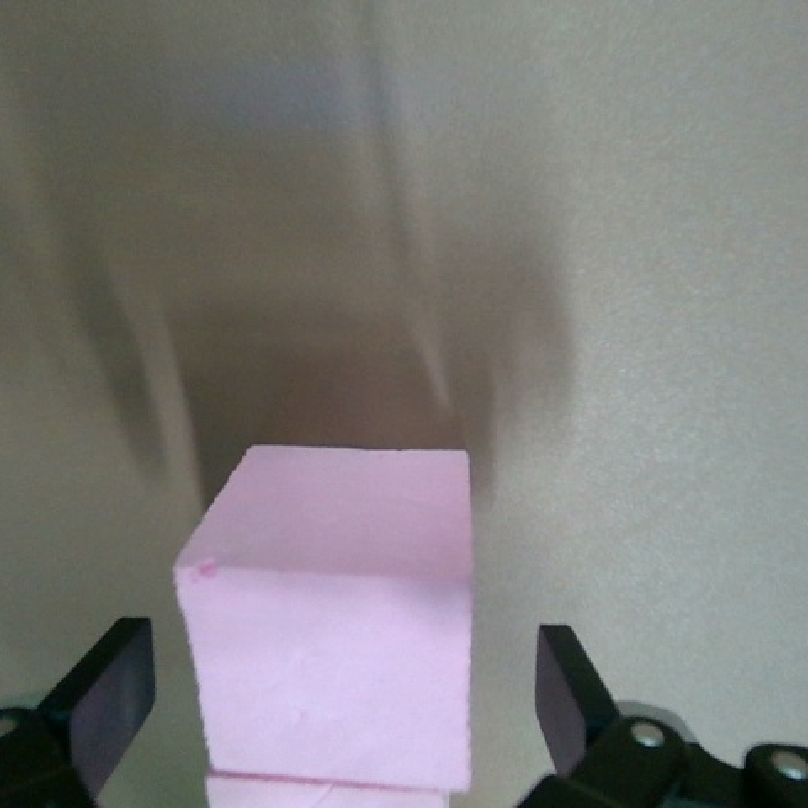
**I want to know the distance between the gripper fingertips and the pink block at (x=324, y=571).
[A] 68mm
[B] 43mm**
[B] 43mm

